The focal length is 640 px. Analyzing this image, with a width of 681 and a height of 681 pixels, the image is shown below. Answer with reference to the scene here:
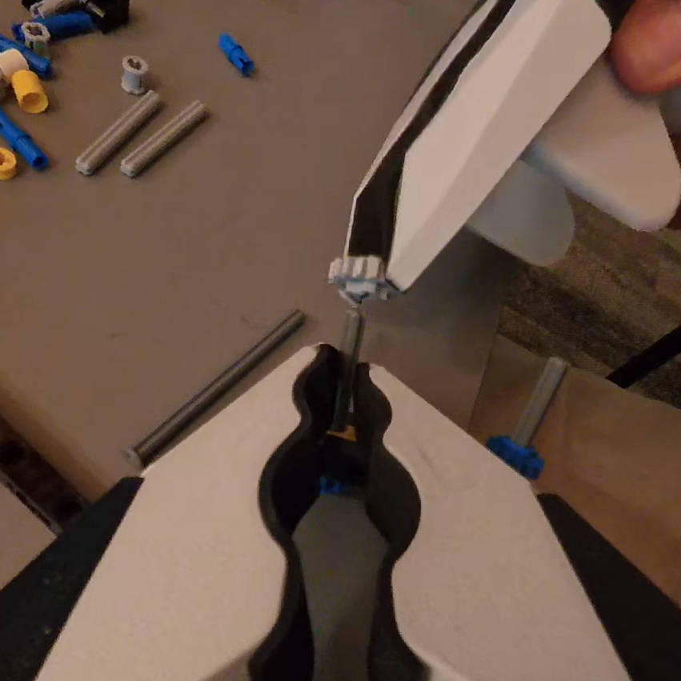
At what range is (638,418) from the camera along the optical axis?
27.0 centimetres

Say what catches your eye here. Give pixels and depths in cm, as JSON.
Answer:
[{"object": "thin axle", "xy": [352, 335], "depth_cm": 14.4}, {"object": "small grey gear", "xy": [359, 282], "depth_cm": 14.0}, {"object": "grey table", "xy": [93, 290], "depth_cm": 16.5}]

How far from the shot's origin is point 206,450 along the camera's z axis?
0.332ft

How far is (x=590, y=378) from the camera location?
0.283 meters

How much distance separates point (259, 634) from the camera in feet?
0.226

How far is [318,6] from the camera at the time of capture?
0.270 m

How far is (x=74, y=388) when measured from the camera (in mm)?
149

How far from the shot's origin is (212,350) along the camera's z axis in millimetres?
169

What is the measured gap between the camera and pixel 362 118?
0.245 meters
